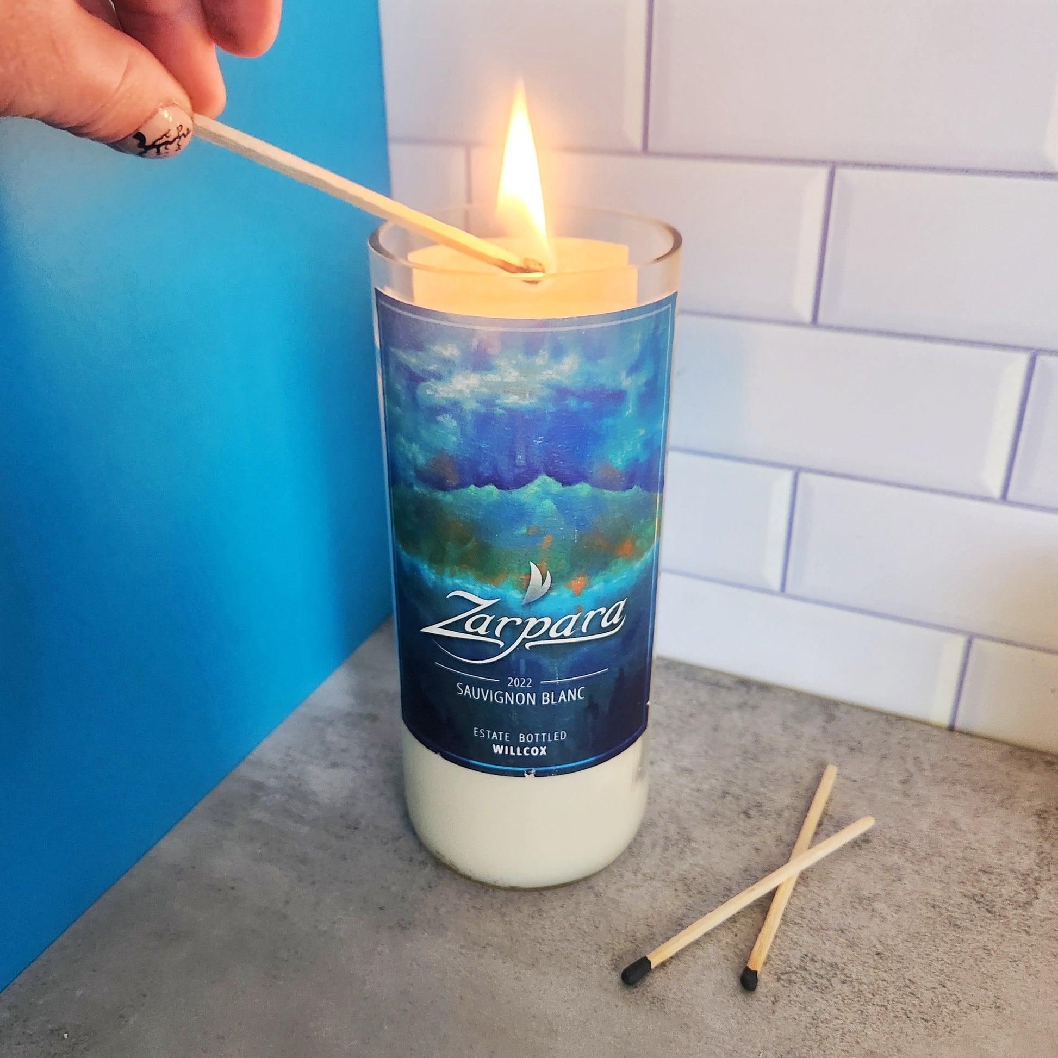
Q1. Please tell me the depth of the point at 150,866 as seen from the camera. Tell me briefly.
A1. Looks like 0.429 meters.

Q2. What distance is the candle flame at 524,185 from the camera at? Tell me briefly.
A2. Its depth is about 0.375 meters.

Q3. What depth would a depth sensor at the camera report for the point at 243,434? Tell me briefly.
A3. The point at 243,434 sits about 0.440 meters away.

Q4. camera to the point at 627,32 distance pls
Tell me briefly.
A4. About 0.433 meters.

Q5. What depth would a depth sensor at the camera report for the point at 913,197? Tell me briefly.
A5. Its depth is about 0.419 meters.

Q6. Taking depth into account, what's the distance between the candle flame at 524,185 and the point at 627,32? Tell me briefly.
A6. 0.086 meters

